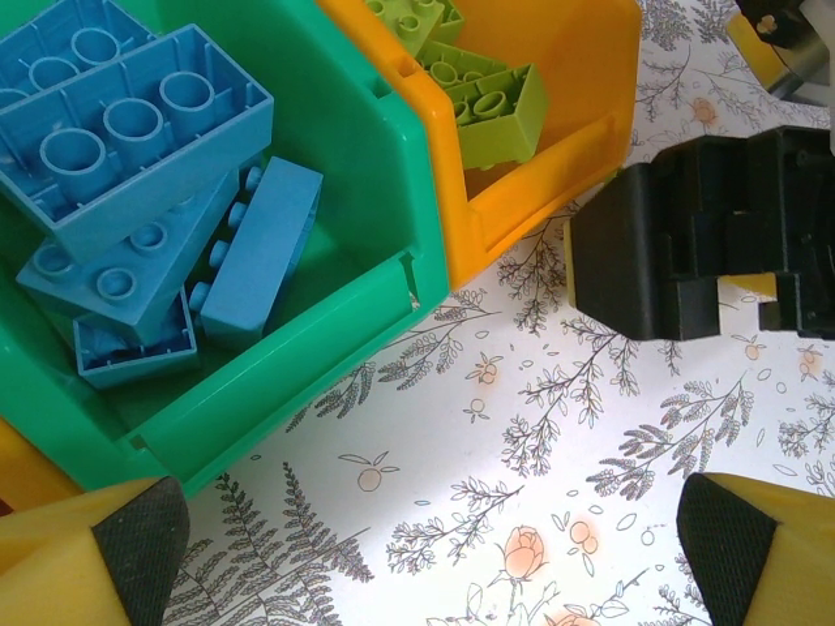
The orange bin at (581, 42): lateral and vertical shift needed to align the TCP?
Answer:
Right 6.5 cm, up 8.2 cm
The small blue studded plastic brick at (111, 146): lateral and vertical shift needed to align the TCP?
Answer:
Left 8.1 cm, up 5.4 cm
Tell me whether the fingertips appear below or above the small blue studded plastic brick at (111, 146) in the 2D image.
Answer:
Below
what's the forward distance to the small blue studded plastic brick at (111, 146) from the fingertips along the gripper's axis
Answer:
6.3 cm
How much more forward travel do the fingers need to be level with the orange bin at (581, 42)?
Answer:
17.3 cm
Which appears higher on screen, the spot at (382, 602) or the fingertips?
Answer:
The fingertips
